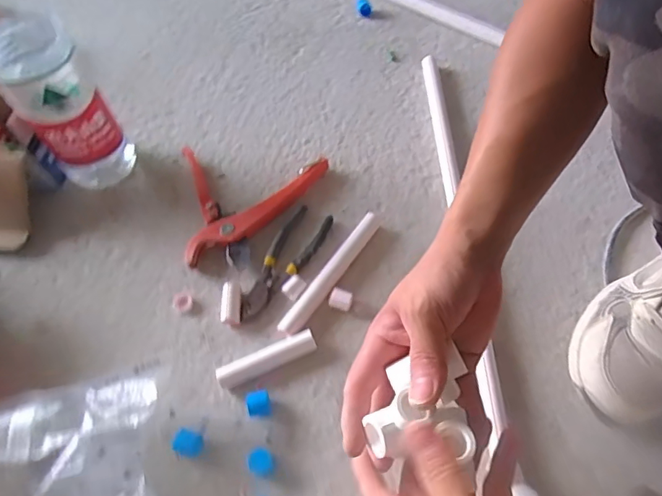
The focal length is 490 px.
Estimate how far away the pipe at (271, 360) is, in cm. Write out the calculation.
Edge pixels: (217, 382), (314, 338)
Actual span across the view ≈ 11.1 cm
Apparent span = sqrt((314 - 217)^2 + (382 - 338)^2) = 107 px
Depth = focal length * actual span / apparent span = 490 * 11.1 / 107 = 50.8 cm
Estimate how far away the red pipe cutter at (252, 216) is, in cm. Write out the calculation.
Edge pixels: (186, 161), (328, 162)
Actual span across the view ≈ 17.3 cm
Apparent span = sqrt((328 - 186)^2 + (162 - 161)^2) = 142 px
Depth = focal length * actual span / apparent span = 490 * 17.3 / 142 = 59.7 cm
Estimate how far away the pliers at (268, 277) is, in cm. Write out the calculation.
Edge pixels: (327, 216), (254, 320)
Actual span across the view ≈ 14.7 cm
Apparent span = sqrt((327 - 254)^2 + (320 - 216)^2) = 127 px
Depth = focal length * actual span / apparent span = 490 * 14.7 / 127 = 56.7 cm
